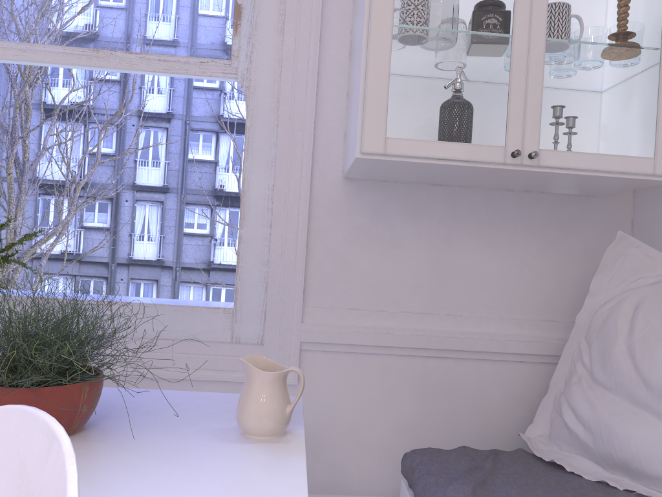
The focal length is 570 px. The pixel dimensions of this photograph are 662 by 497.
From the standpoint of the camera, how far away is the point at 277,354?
1.77m

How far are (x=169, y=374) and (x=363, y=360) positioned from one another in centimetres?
59

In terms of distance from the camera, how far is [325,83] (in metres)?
1.79

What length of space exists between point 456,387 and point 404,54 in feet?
3.36

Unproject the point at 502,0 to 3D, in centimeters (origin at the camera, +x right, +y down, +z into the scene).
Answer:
(43, -61, 142)

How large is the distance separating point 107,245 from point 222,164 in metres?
1.23

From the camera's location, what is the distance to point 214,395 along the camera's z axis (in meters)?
1.45

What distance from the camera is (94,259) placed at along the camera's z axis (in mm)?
5003

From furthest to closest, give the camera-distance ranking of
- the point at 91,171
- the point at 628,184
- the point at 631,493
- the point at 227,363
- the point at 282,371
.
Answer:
the point at 91,171 > the point at 227,363 > the point at 628,184 > the point at 631,493 > the point at 282,371

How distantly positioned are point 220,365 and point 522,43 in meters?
1.24

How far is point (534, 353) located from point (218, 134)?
390 cm

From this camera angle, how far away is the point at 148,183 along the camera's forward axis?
504 cm

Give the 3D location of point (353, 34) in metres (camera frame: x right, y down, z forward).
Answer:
(0.07, -0.64, 1.71)

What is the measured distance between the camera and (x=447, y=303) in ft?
5.94

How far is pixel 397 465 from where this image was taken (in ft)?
5.90

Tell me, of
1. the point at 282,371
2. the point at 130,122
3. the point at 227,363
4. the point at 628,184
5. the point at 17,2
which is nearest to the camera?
the point at 282,371

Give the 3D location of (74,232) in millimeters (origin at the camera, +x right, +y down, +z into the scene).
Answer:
(-2240, -138, 4996)

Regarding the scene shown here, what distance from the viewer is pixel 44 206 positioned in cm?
498

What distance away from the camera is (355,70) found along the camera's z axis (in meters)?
1.58

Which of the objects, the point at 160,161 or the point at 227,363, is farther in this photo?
the point at 160,161

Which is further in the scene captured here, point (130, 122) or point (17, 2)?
point (130, 122)

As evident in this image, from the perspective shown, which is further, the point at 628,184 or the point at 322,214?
the point at 322,214

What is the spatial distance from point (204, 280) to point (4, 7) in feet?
11.0
